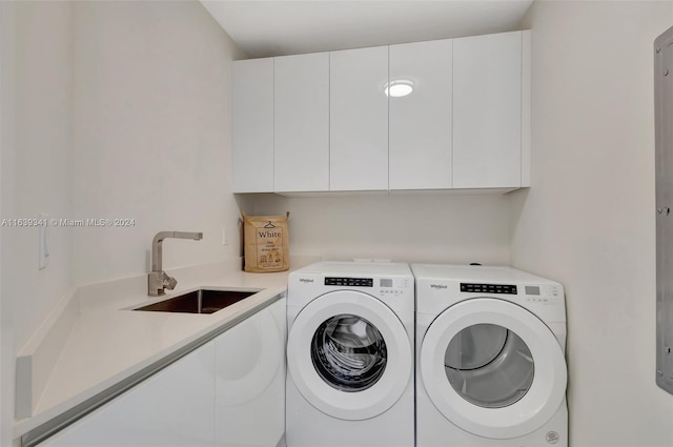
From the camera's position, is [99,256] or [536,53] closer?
[99,256]

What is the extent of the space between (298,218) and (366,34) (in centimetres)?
136

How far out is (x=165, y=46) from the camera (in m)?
1.48

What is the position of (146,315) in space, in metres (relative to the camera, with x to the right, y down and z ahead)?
(-0.67, 0.32, 1.09)

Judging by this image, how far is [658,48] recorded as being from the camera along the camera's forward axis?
860mm

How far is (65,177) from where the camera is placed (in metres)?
0.98

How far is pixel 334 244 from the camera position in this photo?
2389mm

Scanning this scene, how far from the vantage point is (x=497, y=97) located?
1825 mm

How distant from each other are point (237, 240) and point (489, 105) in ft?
6.06

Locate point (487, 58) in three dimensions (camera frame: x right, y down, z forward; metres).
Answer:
(0.89, -0.97, 1.83)

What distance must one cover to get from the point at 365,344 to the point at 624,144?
1.36 meters

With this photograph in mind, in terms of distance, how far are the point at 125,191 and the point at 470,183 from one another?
69.5 inches

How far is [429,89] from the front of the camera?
189 centimetres

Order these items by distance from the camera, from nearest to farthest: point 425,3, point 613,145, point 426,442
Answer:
point 613,145
point 426,442
point 425,3

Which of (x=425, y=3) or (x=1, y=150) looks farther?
(x=425, y=3)

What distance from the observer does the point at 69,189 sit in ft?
3.34

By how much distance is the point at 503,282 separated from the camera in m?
1.47

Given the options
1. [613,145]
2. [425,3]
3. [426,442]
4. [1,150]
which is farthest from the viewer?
[425,3]

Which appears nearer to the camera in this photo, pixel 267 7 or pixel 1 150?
pixel 1 150

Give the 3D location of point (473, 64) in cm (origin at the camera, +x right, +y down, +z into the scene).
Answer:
(81, -94, 184)

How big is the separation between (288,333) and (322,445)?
57 cm

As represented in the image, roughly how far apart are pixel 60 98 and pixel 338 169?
136 cm

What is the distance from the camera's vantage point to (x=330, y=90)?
2.01 metres
